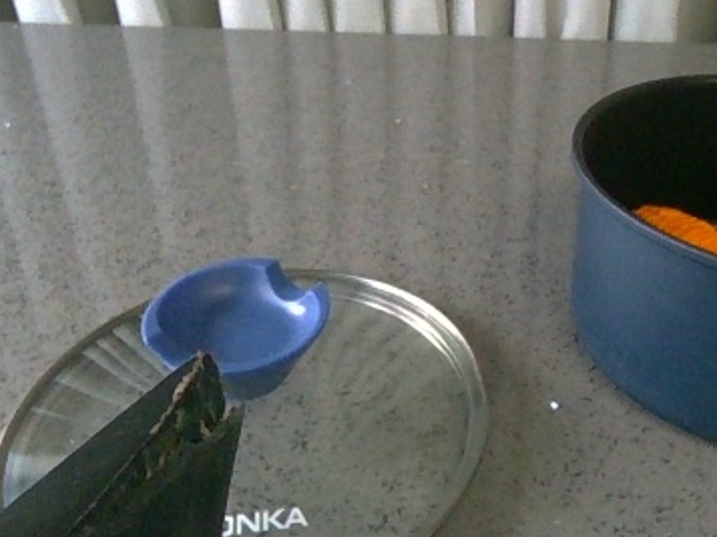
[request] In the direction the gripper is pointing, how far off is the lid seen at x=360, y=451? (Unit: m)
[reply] 0.126 m from the fingertips.
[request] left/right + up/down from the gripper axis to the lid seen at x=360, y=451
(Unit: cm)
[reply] Move 4.9 cm to the left and 15.4 cm down.
